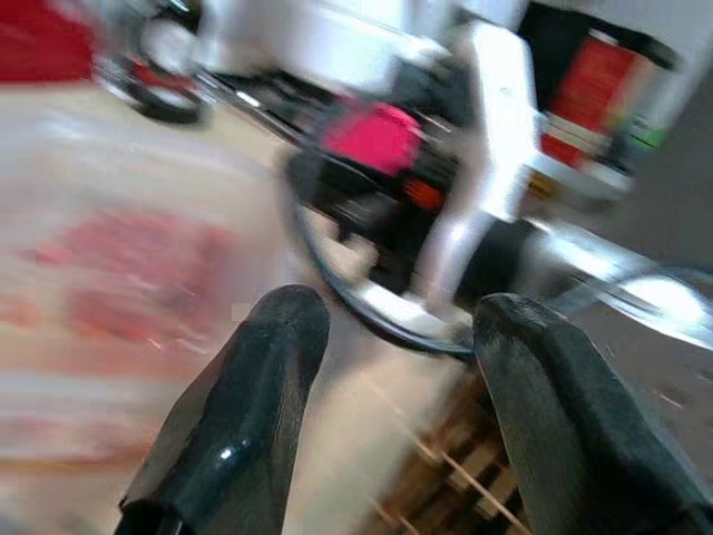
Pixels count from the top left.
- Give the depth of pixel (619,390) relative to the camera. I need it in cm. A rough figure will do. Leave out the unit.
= 6
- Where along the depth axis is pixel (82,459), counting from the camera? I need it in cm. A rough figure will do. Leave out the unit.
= 15
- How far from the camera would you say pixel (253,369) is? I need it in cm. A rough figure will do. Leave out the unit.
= 7
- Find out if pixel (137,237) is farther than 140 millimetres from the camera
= yes
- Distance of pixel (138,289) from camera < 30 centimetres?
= yes
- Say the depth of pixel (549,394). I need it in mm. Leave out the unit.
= 66
